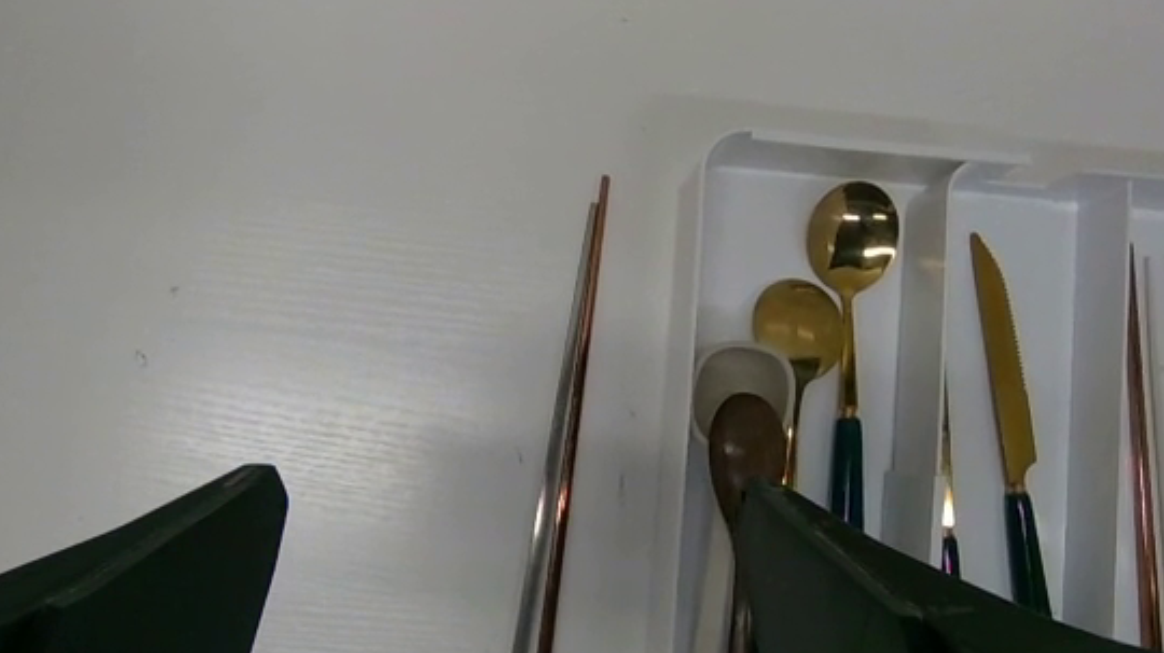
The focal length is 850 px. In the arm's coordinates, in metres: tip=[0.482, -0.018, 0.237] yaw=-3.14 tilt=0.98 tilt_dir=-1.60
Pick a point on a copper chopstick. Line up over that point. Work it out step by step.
Copper chopstick: pixel (1145, 516)
Spot straight below the gripper: (499, 484)
Gap right in the image ≈ 0.284 m
Gap up in the image ≈ -0.011 m
Image right, in the arm's axes = (cos(yaw), sin(yaw)) = (cos(-3.14), sin(-3.14)) = (-1.000, -0.002)
Image up, in the arm's axes = (-sin(yaw), cos(yaw)) = (0.002, -1.000)
Move = gap right × image right + gap up × image up = 0.284 × (-1.000, -0.002) + (-0.011) × (0.002, -1.000) = (-0.284, 0.010) m
Target = tip + move = (0.482, -0.018) + (-0.284, 0.010) = (0.198, -0.008) m
Distance to move = √((-0.284)² + 0.010²) = 0.284 m
Lined up before moving (within 0.02 m)? 0.284 ≥ 0.02, so no
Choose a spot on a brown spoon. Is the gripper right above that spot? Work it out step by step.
Brown spoon: pixel (746, 436)
Spot straight below the gripper: (499, 484)
Gap right in the image ≈ 0.098 m
Gap up in the image ≈ 0.020 m
Image right, in the arm's axes = (cos(yaw), sin(yaw)) = (cos(-3.14), sin(-3.14)) = (-1.000, -0.002)
Image up, in the arm's axes = (-sin(yaw), cos(yaw)) = (0.002, -1.000)
Move = gap right × image right + gap up × image up = 0.098 × (-1.000, -0.002) + 0.020 × (0.002, -1.000) = (-0.098, -0.020) m
Target = tip + move = (0.482, -0.018) + (-0.098, -0.020) = (0.384, -0.038) m
Distance to move = √((-0.098)² + (-0.020)²) = 0.100 m
Lined up (within 0.02 m)? 0.100 ≥ 0.02, so no
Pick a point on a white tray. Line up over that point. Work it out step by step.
White tray: pixel (1059, 216)
Spot straight below the gripper: (499, 484)
Gap right in the image ≈ 0.250 m
Gap up in the image ≈ 0.123 m
Image right, in the arm's axes = (cos(yaw), sin(yaw)) = (cos(-3.14), sin(-3.14)) = (-1.000, -0.002)
Image up, in the arm's axes = (-sin(yaw), cos(yaw)) = (0.002, -1.000)
Move = gap right × image right + gap up × image up = 0.250 × (-1.000, -0.002) + 0.123 × (0.002, -1.000) = (-0.250, -0.123) m
Target = tip + move = (0.482, -0.018) + (-0.250, -0.123) = (0.232, -0.141) m
Distance to move = √((-0.250)² + (-0.123)²) = 0.279 m
Lined up before moving (within 0.02 m)? 0.279 ≥ 0.02, so no
